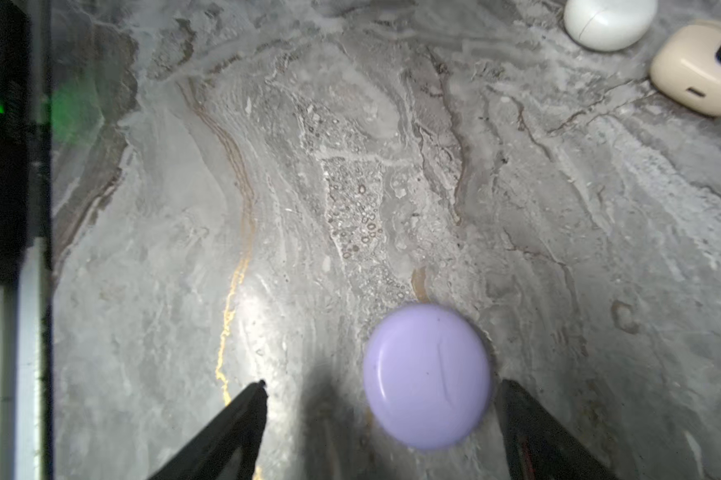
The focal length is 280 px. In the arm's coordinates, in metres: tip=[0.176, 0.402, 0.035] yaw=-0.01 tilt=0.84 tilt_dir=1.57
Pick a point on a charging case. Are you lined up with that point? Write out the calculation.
Charging case: at (604, 24)
Spot straight below the gripper: (379, 395)
Offset right in the image: about 0.132 m
Offset up in the image: about 0.180 m
Image right, in the arm's axes = (cos(yaw), sin(yaw)) = (cos(-0.01), sin(-0.01)) = (1.000, -0.010)
Image up, in the arm's axes = (-sin(yaw), cos(yaw)) = (0.010, 1.000)
Move = offset right * image right + offset up * image up = 0.132 * (1.000, -0.010) + 0.180 * (0.010, 1.000) = (0.134, 0.179) m
Goal = tip + move = (0.176, 0.402) + (0.134, 0.179) = (0.310, 0.581) m
Length of the move = sqrt(0.134^2 + 0.179^2) = 0.224 m
Lined up (within 0.02 m)? 0.224 >= 0.02, so no
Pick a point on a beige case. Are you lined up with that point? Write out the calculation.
Beige case: at (690, 83)
Spot straight below the gripper: (379, 395)
Offset right in the image: about 0.168 m
Offset up in the image: about 0.139 m
Image right, in the arm's axes = (cos(yaw), sin(yaw)) = (cos(-0.01), sin(-0.01)) = (1.000, -0.010)
Image up, in the arm's axes = (-sin(yaw), cos(yaw)) = (0.010, 1.000)
Move = offset right * image right + offset up * image up = 0.168 * (1.000, -0.010) + 0.139 * (0.010, 1.000) = (0.169, 0.137) m
Goal = tip + move = (0.176, 0.402) + (0.169, 0.137) = (0.345, 0.539) m
Length of the move = sqrt(0.169^2 + 0.137^2) = 0.218 m
Lined up (within 0.02 m)? 0.218 >= 0.02, so no
